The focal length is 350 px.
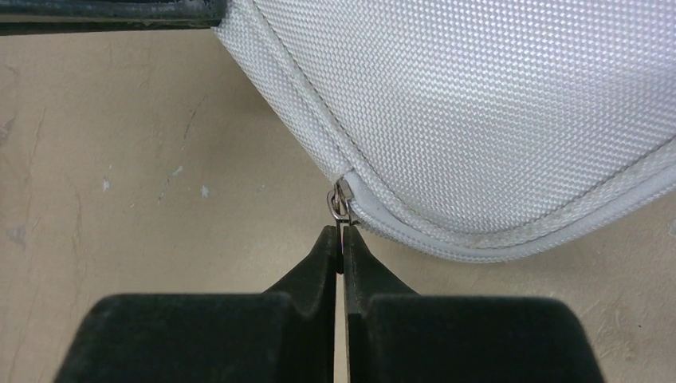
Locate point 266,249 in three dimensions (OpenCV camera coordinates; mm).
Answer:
(-47, 32, 211)

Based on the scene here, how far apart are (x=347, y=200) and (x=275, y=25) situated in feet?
0.197

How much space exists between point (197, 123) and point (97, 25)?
0.116m

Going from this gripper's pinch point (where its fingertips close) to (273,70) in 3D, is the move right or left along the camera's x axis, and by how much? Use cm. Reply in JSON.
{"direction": "left", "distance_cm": 2.1}

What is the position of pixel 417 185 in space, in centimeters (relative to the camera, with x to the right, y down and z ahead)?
(2.3, -0.4, 10.9)

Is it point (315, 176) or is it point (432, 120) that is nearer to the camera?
point (432, 120)

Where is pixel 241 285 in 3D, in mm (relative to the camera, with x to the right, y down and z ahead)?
(-65, 55, 217)

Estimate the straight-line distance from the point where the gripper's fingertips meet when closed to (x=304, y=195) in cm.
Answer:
5.9

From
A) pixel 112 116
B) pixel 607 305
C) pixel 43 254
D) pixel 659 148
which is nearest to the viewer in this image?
pixel 659 148

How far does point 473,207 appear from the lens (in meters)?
0.107

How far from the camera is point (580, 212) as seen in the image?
0.099 m

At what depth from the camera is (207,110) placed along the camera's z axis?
205 millimetres

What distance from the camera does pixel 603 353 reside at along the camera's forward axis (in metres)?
0.186

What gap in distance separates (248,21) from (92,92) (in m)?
0.168

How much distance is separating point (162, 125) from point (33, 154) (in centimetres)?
10.1

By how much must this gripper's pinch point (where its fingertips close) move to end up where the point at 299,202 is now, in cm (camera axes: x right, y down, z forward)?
(-2.5, -1.2, 5.4)

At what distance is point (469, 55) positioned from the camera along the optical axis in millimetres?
95

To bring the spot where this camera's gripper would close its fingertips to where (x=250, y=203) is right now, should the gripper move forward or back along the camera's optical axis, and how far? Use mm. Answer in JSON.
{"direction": "forward", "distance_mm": 59}

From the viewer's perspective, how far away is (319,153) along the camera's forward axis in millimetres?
114

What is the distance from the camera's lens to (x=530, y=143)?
98 millimetres

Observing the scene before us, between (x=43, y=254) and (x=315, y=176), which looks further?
(x=43, y=254)

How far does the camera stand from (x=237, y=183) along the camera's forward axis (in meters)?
0.208

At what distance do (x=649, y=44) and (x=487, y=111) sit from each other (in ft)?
0.137

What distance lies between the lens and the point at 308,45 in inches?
4.21

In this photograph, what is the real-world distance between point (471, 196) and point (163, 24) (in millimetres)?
108

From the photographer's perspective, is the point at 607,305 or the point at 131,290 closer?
the point at 607,305

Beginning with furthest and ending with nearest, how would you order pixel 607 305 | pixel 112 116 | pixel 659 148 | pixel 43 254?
1. pixel 43 254
2. pixel 112 116
3. pixel 607 305
4. pixel 659 148
